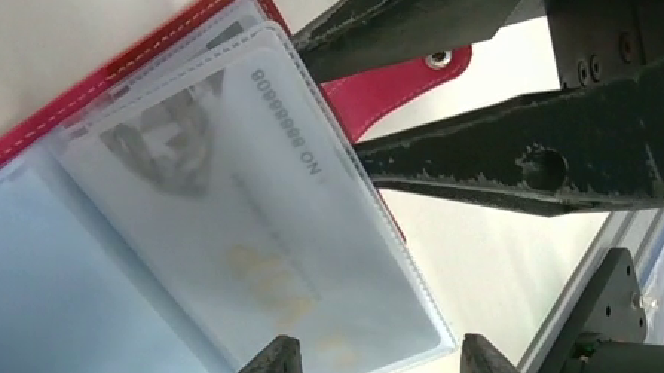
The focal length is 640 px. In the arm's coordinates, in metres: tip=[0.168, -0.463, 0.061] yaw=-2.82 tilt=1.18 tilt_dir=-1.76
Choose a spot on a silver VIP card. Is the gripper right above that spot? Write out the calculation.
Silver VIP card: at (213, 167)
Spot straight below the gripper: (328, 347)
Error right in the picture ≈ -0.032 m
Error up in the picture ≈ 0.040 m
Picture right, in the arm's axes = (cos(yaw), sin(yaw)) = (cos(-2.82), sin(-2.82)) = (-0.949, -0.316)
Picture up, in the arm's axes = (-sin(yaw), cos(yaw)) = (0.316, -0.949)
Move = error right × picture right + error up × picture up = -0.032 × (-0.949, -0.316) + 0.040 × (0.316, -0.949) = (0.043, -0.028) m
Target = tip + move = (0.168, -0.463) + (0.043, -0.028) = (0.211, -0.491) m
Length of the move = √(0.043² + (-0.028)²) = 0.051 m
Lined up (within 0.02 m)? 0.051 ≥ 0.02, so no
